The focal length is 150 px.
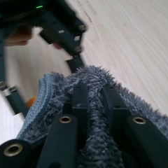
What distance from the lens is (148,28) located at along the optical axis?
38.6cm

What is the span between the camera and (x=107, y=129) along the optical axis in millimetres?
77

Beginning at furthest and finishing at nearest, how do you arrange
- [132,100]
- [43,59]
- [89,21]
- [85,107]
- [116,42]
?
[89,21], [116,42], [43,59], [132,100], [85,107]

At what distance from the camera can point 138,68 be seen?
1.003 feet

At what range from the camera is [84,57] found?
0.986 ft

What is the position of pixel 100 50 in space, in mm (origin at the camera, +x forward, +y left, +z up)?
(318, -34, 70)

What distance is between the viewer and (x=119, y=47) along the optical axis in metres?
0.33

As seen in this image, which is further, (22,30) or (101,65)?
(101,65)

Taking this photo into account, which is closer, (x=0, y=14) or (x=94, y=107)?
(x=94, y=107)

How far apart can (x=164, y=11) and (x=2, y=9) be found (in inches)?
18.18

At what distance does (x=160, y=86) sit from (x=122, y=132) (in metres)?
0.25

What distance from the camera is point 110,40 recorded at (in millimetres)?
338

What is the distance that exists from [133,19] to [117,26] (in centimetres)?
6.2

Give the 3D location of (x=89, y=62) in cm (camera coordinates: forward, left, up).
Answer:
(29.4, -1.1, 4.1)

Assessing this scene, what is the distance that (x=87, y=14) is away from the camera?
380mm

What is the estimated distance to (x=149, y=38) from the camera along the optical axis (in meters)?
0.36

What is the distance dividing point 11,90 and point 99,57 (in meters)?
0.21

